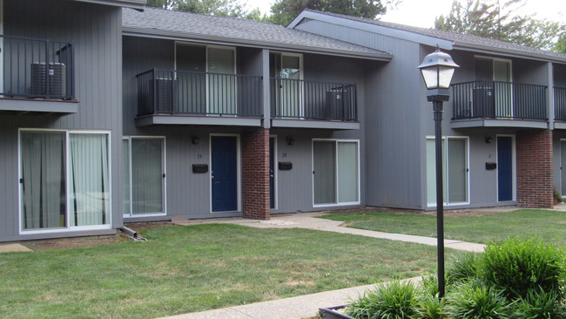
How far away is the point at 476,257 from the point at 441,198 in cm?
83

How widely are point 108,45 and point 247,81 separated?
164 inches

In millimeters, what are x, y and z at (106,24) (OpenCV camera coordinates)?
(-3639, -2777, 11445)

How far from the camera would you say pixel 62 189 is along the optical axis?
35.8ft

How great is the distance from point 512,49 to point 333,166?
257 inches

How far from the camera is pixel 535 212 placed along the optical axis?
16062 millimetres

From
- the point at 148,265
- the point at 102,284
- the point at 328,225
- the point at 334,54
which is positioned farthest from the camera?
the point at 334,54

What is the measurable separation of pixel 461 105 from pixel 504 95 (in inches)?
77.6

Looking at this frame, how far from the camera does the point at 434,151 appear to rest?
655 inches

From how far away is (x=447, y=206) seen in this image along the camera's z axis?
1673cm

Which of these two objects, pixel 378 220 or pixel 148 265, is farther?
pixel 378 220

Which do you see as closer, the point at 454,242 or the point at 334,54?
the point at 454,242

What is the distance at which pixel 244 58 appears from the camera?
49.1ft

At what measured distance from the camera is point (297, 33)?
18.2m

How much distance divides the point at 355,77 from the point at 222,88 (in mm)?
5172

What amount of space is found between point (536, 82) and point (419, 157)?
555 cm

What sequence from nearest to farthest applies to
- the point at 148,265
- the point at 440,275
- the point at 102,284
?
the point at 440,275 < the point at 102,284 < the point at 148,265

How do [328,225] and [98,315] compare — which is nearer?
[98,315]

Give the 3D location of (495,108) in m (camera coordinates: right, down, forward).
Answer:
(6.55, -1.57, 17.06)

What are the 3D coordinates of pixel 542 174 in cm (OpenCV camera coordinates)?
(830, 49, 1770)

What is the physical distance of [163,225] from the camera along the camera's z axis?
13.0m

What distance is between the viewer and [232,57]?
1493 centimetres

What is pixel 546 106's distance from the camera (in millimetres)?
17734
